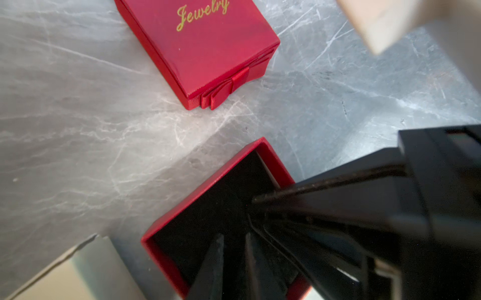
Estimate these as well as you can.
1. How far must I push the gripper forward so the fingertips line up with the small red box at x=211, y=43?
About 6.9 cm, forward only.
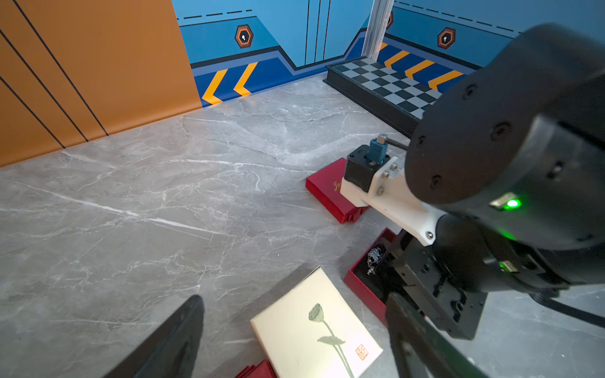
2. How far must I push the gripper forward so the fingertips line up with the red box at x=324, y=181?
About 24.1 cm, forward only.
